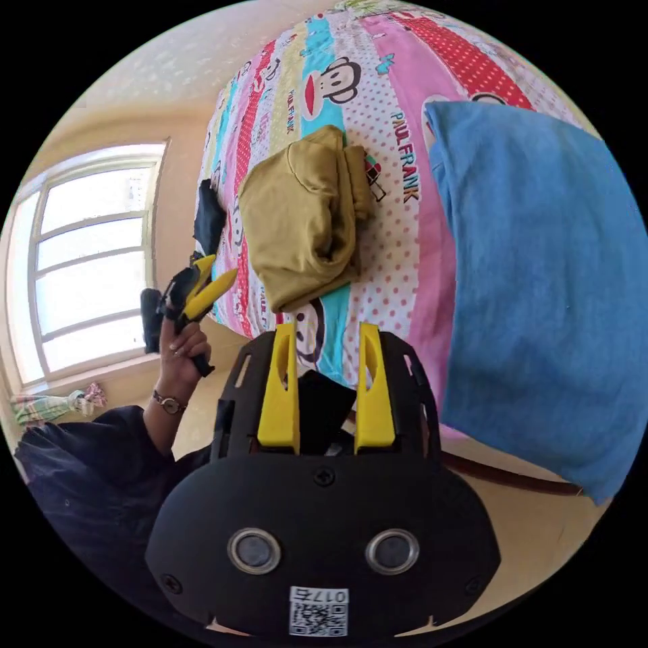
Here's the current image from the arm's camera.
[INFO] front-most of the spot at pixel x=228, y=200, the spot at pixel x=165, y=249: The spot at pixel x=228, y=200.
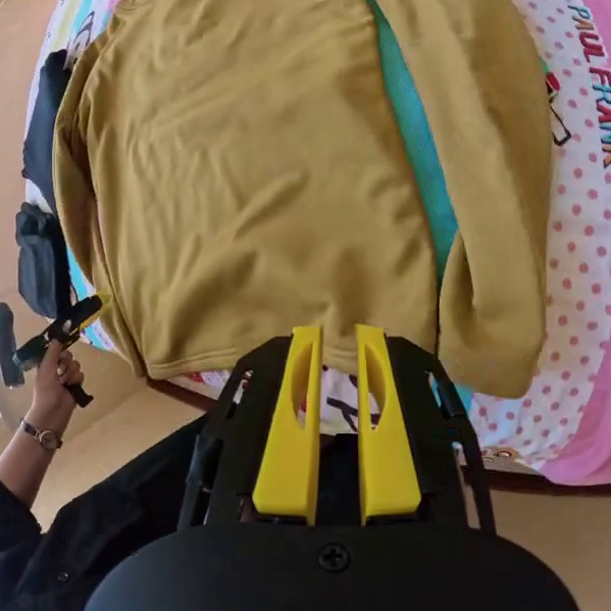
[INFO] front-most of the spot at pixel x=581, y=435, the spot at pixel x=194, y=98: The spot at pixel x=581, y=435.
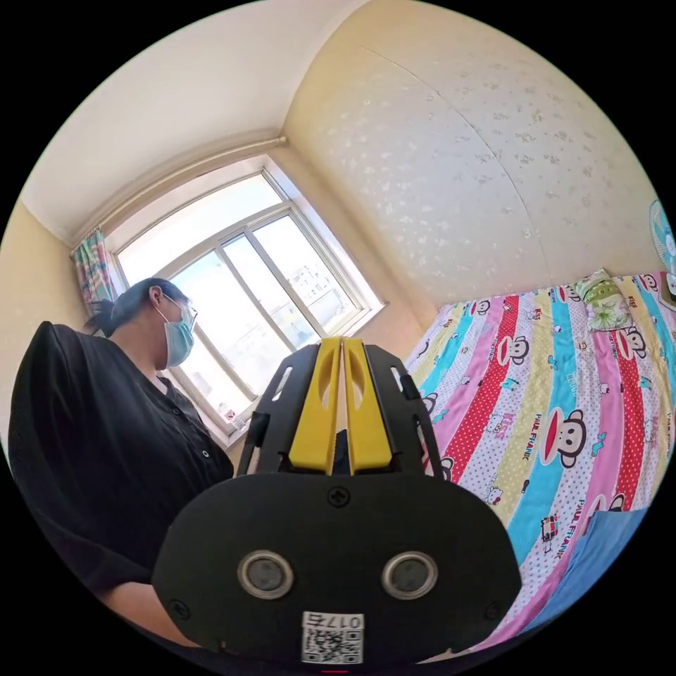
[INFO] front-most of the spot at pixel x=470, y=289, the spot at pixel x=239, y=508: The spot at pixel x=239, y=508.
